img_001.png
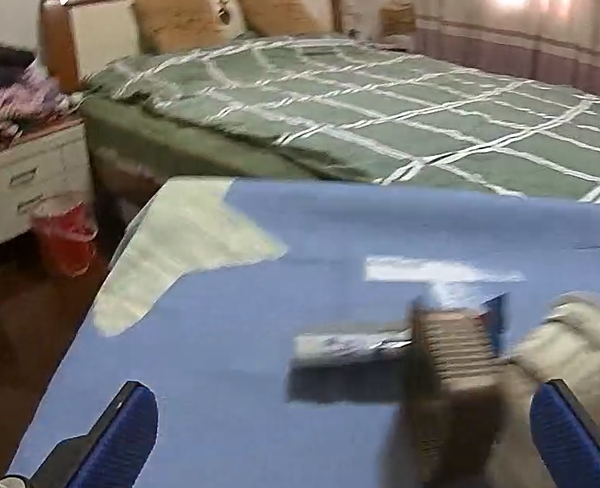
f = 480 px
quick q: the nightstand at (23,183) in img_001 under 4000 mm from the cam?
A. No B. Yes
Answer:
B
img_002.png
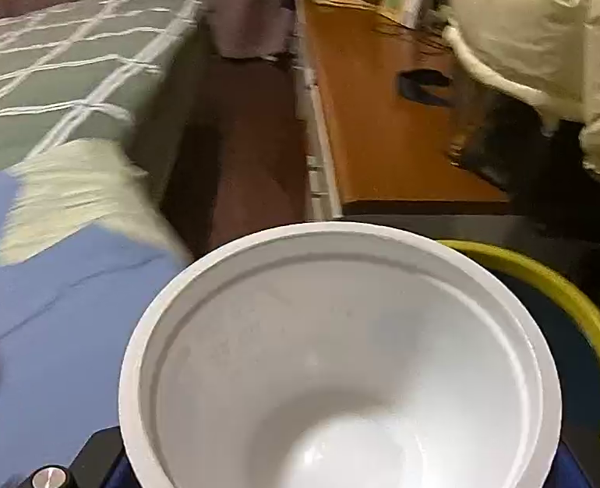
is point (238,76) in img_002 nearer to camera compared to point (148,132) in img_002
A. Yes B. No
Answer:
B
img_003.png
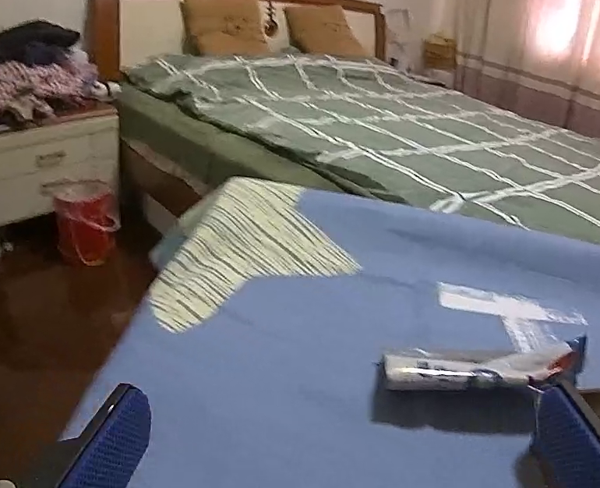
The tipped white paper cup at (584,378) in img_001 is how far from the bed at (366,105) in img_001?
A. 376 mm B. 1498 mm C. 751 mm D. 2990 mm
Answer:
B
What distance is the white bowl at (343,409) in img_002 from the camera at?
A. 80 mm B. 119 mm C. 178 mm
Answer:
B
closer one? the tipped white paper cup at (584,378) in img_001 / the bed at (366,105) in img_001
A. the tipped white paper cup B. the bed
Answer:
A
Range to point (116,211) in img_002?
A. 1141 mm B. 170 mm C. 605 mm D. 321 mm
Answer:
D
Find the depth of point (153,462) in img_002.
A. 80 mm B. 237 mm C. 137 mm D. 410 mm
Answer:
A
